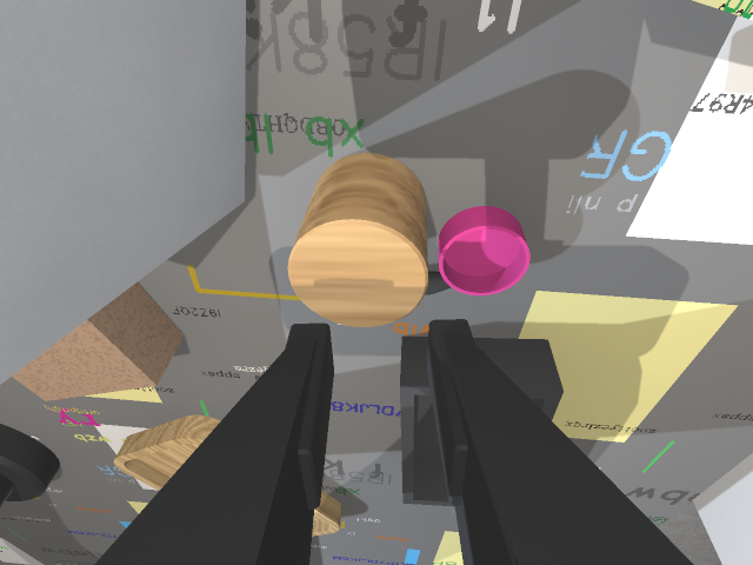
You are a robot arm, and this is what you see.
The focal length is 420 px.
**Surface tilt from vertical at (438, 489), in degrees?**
0

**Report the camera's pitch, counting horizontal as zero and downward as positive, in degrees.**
49

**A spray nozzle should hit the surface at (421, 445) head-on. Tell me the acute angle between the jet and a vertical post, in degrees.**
0

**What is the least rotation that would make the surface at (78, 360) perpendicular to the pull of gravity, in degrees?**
0

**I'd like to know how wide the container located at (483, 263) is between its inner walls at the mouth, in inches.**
1

